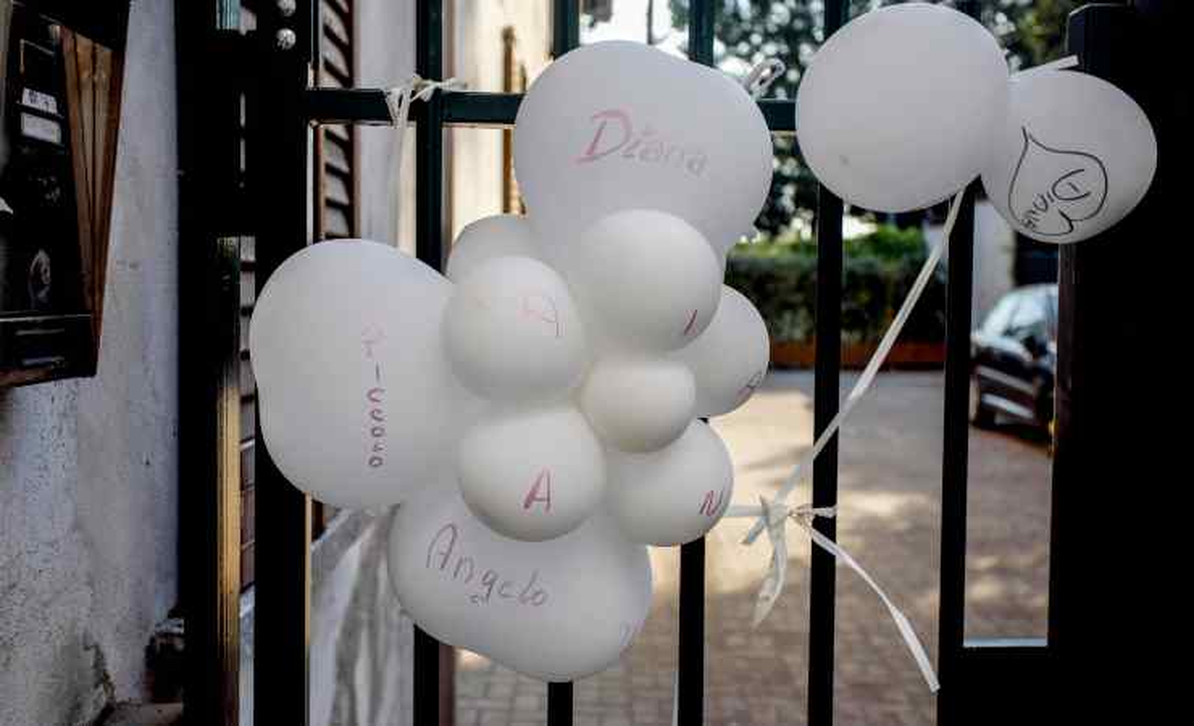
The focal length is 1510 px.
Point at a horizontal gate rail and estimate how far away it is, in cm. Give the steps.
Location: (462, 108)
Edges: (307, 104), (791, 113)
Apparent size = √((791 − 307)² + (113 − 104)²) = 484 px
Real size ≈ 47.0 cm
Depth = focal length × real size / apparent size = 1510 × 47.0 / 484 = 146.6 cm
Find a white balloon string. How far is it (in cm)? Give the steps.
Location: (802, 468)
Edges: (759, 623), (962, 192)
Apparent size = √((962 − 759)² + (623 − 192)²) = 476 px
Real size ≈ 44.2 cm
Depth = focal length × real size / apparent size = 1510 × 44.2 / 476 = 140.2 cm
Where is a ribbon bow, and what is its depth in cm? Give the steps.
Location: (780, 568)
Edges: (731, 507), (939, 683)
Apparent size = √((939 − 731)² + (683 − 507)²) = 272 px
Real size ≈ 25.3 cm
Depth = focal length × real size / apparent size = 1510 × 25.3 / 272 = 140.5 cm
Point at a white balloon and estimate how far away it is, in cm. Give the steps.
Location: (355, 373)
Edges: (336, 241), (375, 505)
Apparent size = √((375 − 336)² + (505 − 241)²) = 267 px
Real size ≈ 22.6 cm
Depth = focal length × real size / apparent size = 1510 × 22.6 / 267 = 127.8 cm
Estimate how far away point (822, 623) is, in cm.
152.0
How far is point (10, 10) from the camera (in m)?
1.20
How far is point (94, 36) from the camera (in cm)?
130.9
